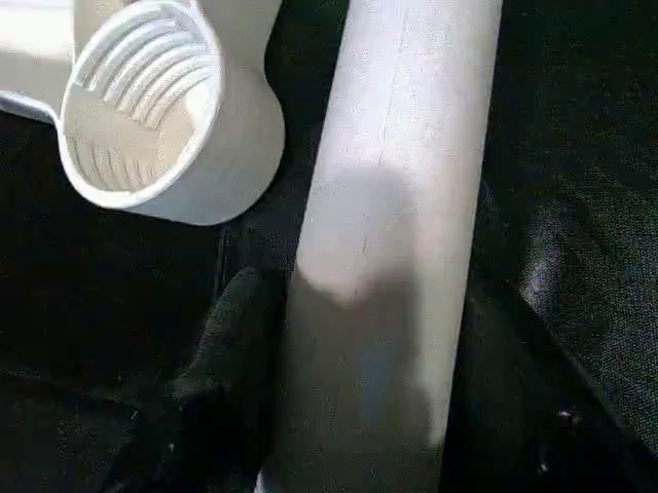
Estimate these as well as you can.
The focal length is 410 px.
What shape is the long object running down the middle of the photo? It is a long, straight cylinder.
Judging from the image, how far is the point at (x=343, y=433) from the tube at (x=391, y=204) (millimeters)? approximately 47 mm
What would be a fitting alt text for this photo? A long white pole lies between dark gripper fingers on a black surface, next to a white fitting with a ridged opening.
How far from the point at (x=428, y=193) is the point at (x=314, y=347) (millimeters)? approximately 41 mm
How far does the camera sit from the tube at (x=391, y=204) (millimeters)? approximately 86 mm
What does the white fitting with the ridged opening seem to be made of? It seems to be made of plastic.
